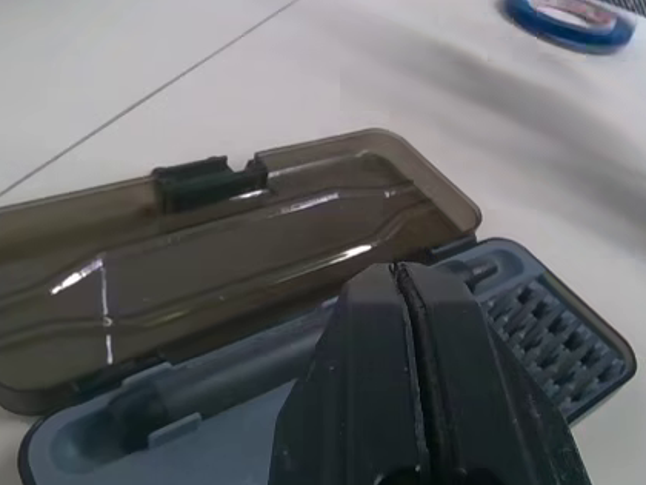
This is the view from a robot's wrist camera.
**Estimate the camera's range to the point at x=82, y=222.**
Approx. 0.235 m

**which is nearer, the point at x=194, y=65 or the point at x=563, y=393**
The point at x=563, y=393

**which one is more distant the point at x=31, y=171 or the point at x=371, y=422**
The point at x=31, y=171

